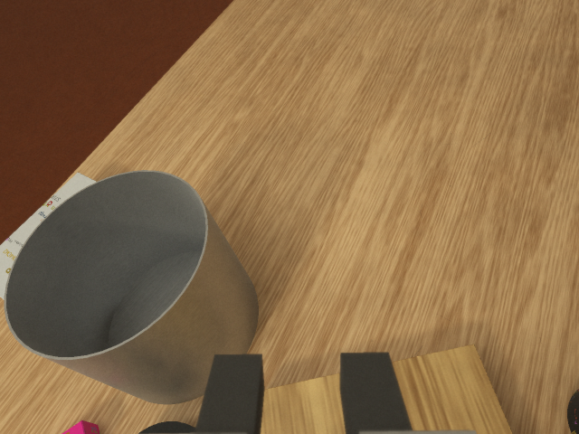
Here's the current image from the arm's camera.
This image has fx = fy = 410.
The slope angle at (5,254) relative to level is 0 deg.
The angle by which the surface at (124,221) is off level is 90 deg.
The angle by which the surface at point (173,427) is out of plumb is 90 deg.
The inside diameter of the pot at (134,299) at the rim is 16.5 cm.
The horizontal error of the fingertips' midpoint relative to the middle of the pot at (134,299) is 22.6 cm.
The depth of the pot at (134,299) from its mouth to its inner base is 13.9 cm.
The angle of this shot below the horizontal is 52 deg.
